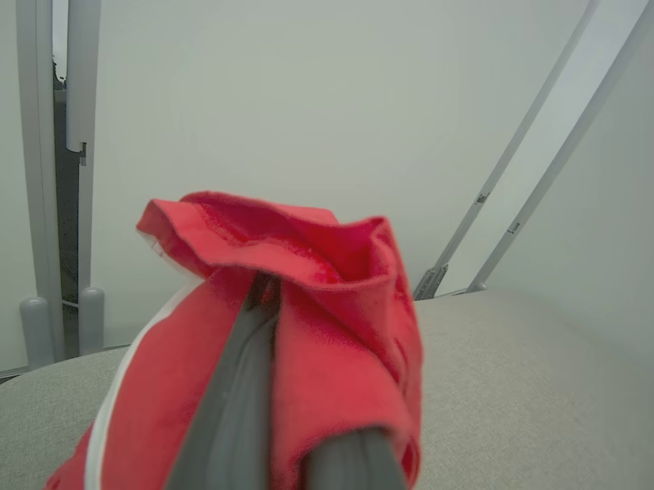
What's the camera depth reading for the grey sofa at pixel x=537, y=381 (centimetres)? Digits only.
51.6
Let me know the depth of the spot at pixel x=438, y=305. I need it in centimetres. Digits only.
63.5
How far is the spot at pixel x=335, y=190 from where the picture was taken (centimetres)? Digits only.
69.4
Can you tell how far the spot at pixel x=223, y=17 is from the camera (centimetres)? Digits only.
40.4
